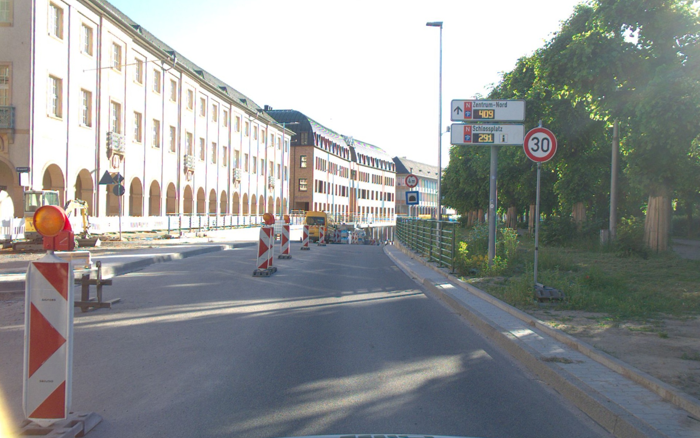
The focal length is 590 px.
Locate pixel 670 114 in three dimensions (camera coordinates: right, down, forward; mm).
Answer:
(8709, -2709, 15906)

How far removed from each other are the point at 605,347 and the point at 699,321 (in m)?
3.04

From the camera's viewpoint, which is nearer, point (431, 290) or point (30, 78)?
point (431, 290)

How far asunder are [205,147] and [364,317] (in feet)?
165

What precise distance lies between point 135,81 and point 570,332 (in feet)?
133

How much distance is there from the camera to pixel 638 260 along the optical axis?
17.9 metres

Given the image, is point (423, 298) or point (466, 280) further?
point (466, 280)

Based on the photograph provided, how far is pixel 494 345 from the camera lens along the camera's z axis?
24.1 feet

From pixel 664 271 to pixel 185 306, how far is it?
39.5ft

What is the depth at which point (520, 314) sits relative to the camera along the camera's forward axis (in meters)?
8.71

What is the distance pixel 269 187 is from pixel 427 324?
7179 cm

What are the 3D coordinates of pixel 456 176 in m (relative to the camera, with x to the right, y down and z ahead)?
(8.27, -3.16, 45.83)

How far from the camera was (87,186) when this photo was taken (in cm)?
3592

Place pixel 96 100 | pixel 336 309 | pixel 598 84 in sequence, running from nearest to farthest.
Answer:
pixel 336 309 → pixel 598 84 → pixel 96 100

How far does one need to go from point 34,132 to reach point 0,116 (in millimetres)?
1795

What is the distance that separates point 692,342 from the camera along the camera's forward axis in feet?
22.3

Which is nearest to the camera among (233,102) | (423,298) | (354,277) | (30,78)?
(423,298)

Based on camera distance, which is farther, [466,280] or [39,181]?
[39,181]

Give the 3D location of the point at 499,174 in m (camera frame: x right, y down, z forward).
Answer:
(8.23, -2.34, 32.31)

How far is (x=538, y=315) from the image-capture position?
846cm

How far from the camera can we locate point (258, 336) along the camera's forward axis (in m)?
7.51

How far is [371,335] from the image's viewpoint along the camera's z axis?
7801 millimetres

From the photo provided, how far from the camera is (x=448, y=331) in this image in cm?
817
